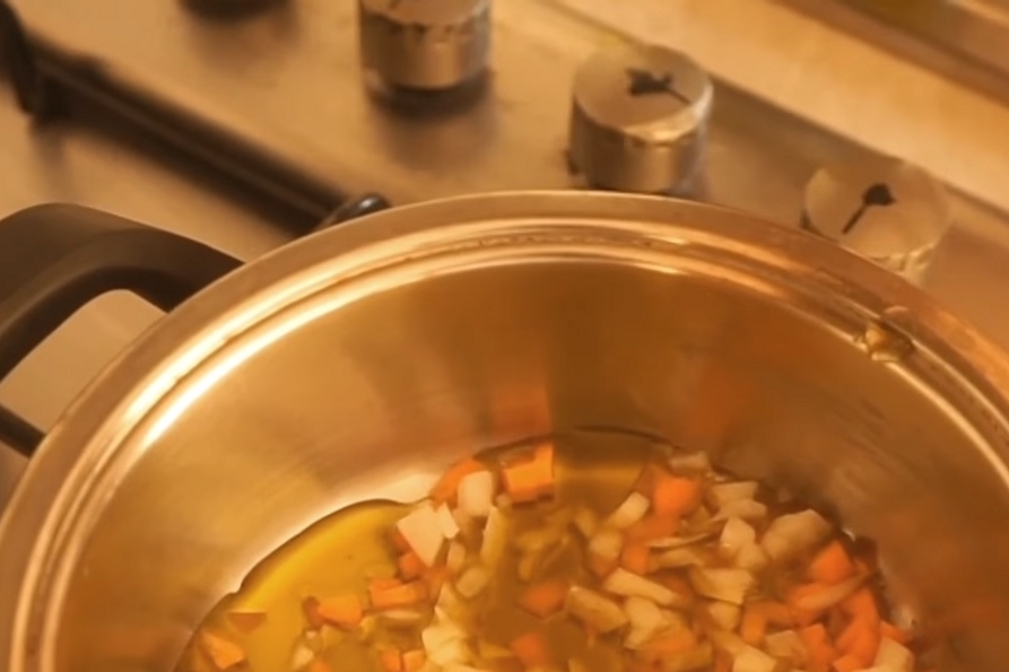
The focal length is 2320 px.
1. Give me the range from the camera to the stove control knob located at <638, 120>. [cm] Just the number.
52.6
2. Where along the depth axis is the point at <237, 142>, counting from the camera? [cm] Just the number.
56.4
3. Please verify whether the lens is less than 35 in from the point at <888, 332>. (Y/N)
Y
